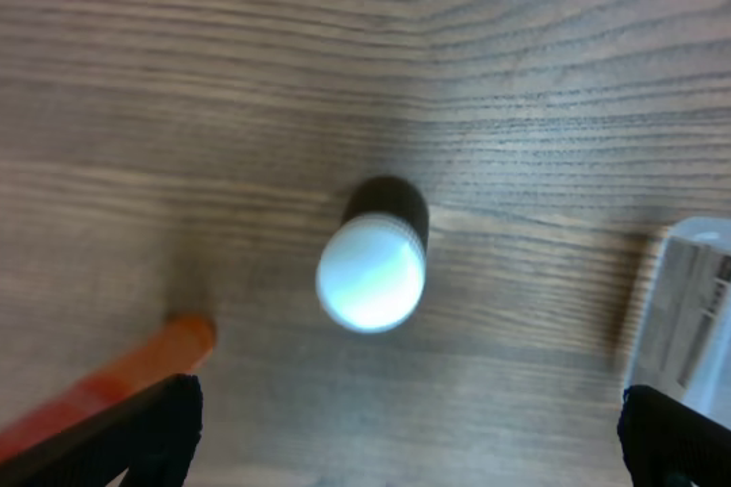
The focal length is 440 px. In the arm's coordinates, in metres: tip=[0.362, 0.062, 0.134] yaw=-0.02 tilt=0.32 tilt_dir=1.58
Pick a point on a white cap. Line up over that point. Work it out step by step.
White cap: pixel (372, 259)
Going straight down, the gripper lands at: (410, 273)
Offset right in the picture ~ -0.010 m
Offset up in the picture ~ 0.025 m
Picture right, in the arm's axes = (cos(yaw), sin(yaw)) = (cos(-0.02), sin(-0.02)) = (1.000, -0.020)
Picture up, in the arm's axes = (-sin(yaw), cos(yaw)) = (0.020, 1.000)
Move = offset right * picture right + offset up * picture up = -0.010 * (1.000, -0.020) + 0.025 * (0.020, 1.000) = (-0.009, 0.025) m
Goal = tip + move = (0.362, 0.062) + (-0.009, 0.025) = (0.353, 0.087) m
Distance to move = sqrt((-0.009)**2 + 0.025**2) = 0.027 m
Lined up before moving (within 0.02 m)? 0.027 >= 0.02, so no
